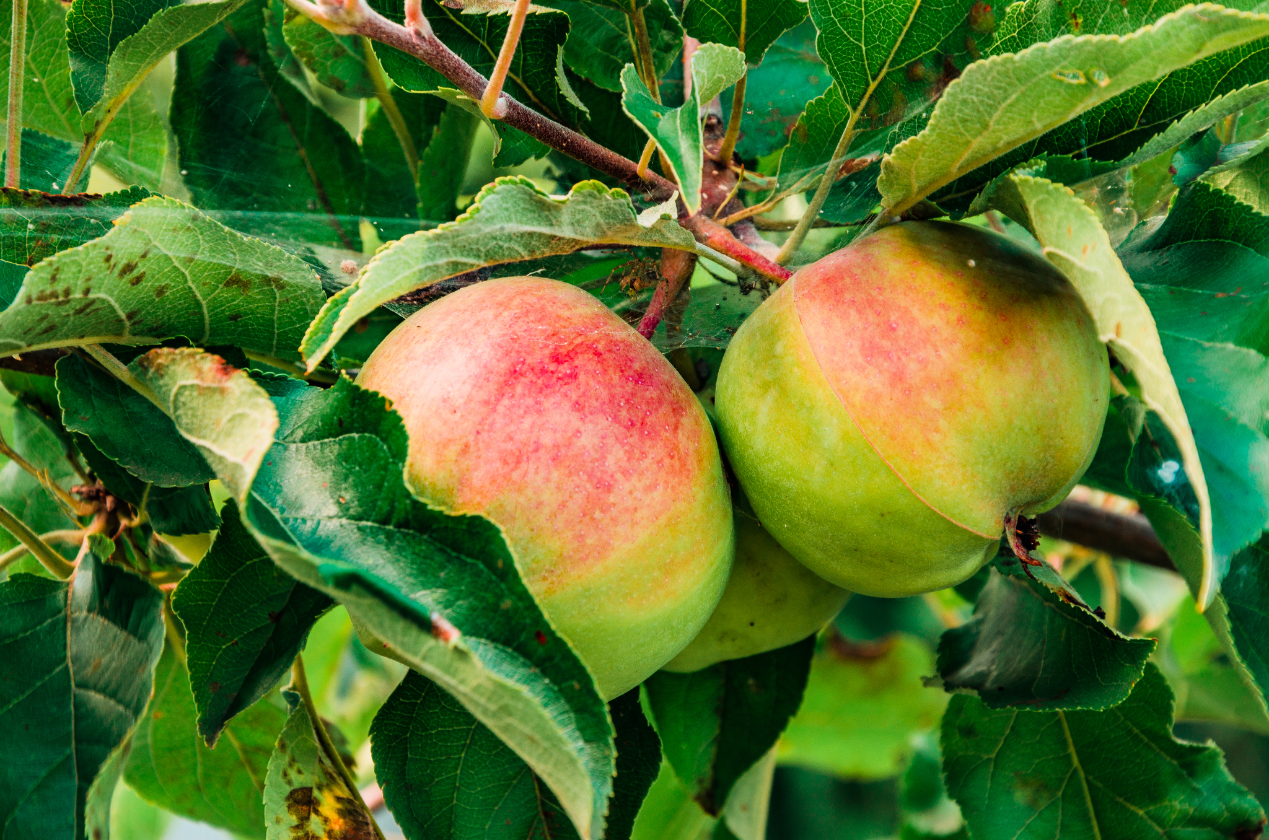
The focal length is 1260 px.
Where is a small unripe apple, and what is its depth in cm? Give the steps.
Location: (567, 463)
Opposite edges: (445, 300), (697, 631)
Size in the image = √((697 - 445)² + (631 - 300)²) = 416 px
True size ≈ 6.7 cm
Distance = focal length · true size / size in the image = 1260 · 6.7 / 416 = 20.3 cm
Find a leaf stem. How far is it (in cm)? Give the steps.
Location: (817, 196)
Opposite edges: (783, 264), (857, 109)
Size in the image = √((857 - 783)² + (264 - 109)²) = 172 px
True size ≈ 3.2 cm
Distance = focal length · true size / size in the image = 1260 · 3.2 / 172 = 23.4 cm
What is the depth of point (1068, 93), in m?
0.184
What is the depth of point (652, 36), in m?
0.269
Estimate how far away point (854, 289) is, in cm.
20.9
